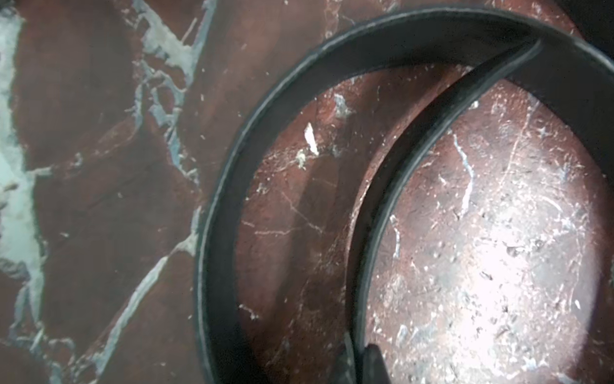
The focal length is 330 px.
<question>Report the point-to-point distance between the spot at pixel column 28, row 152 and the spot at pixel column 23, row 326. Answer in cm. Format: JSON</question>
<answer>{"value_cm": 5.9}</answer>
<question>Tell me the distance from the viewpoint to the spot at pixel column 135, row 210. Answer in cm. Format: JSON</question>
<answer>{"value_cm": 13.6}</answer>
<question>depth of the spot at pixel column 568, row 240
Answer in cm. Format: JSON</question>
<answer>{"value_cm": 12.2}</answer>
<question>Tell me how far into the scene the spot at pixel column 101, row 364 sits, measured from the camera. Answer in cm. Format: JSON</question>
<answer>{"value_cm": 13.5}</answer>
<question>Say the depth of the spot at pixel column 166, row 26. Answer in cm. Format: JSON</question>
<answer>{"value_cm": 13.8}</answer>
